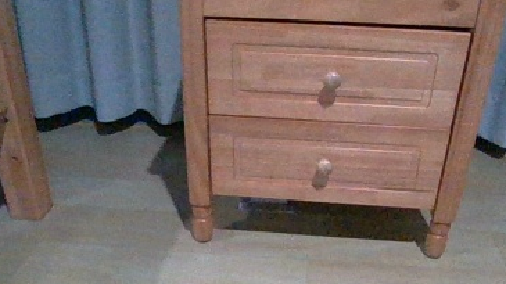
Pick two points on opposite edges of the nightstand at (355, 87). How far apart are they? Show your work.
Physical size: about 44.5 cm
Opposite edges: (183, 75), (484, 97)
Size in the image = sqrt((484 - 183)^2 + (97 - 75)^2) = 302 px
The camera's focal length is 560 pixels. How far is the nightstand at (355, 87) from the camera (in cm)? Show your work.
Depth = focal length * physical size / size in the image = 560 * 44.5 / 302 = 82.5 cm
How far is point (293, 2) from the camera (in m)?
0.761
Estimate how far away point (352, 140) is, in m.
0.878
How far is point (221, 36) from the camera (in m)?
0.810
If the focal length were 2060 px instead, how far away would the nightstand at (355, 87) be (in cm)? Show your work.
Depth = focal length * physical size / size in the image = 2060 * 44.5 / 302 = 303.5 cm
